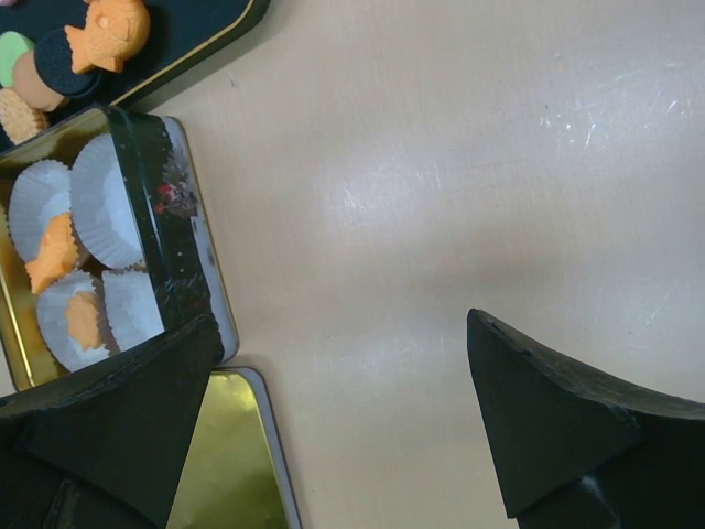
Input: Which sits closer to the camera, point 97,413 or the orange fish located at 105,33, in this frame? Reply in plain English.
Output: Between point 97,413 and the orange fish located at 105,33, the one more in the foreground is point 97,413.
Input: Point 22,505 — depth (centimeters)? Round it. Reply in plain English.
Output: Point 22,505 has a depth from the camera of 7 cm.
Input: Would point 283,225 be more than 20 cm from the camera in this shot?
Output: yes
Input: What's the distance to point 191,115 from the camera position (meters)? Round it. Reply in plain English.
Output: Point 191,115 appears at a camera distance of 0.28 m.
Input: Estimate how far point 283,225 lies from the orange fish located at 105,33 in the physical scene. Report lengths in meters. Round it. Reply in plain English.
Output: Straight-line distance, the orange fish located at 105,33 to point 283,225: 0.16 m.
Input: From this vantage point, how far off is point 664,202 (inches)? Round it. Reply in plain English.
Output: From the lens, point 664,202 is about 7 in away.
